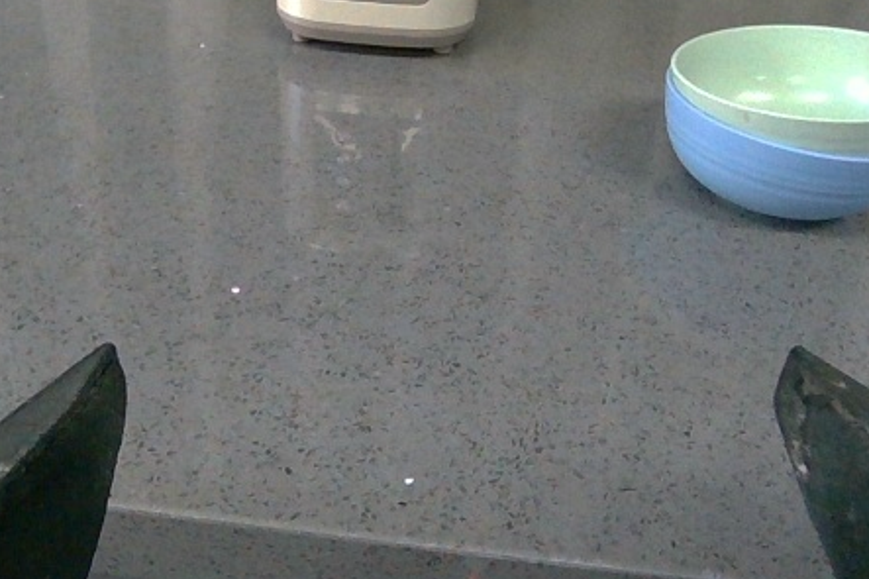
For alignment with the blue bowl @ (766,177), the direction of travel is right.
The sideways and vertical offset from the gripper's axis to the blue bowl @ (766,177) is 18.0 cm right and 10.3 cm down.
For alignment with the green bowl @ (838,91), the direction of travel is right.
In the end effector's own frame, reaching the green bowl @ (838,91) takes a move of 25.7 cm right, 9.2 cm down and 33.6 cm forward.
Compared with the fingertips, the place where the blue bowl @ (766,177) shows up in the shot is higher.
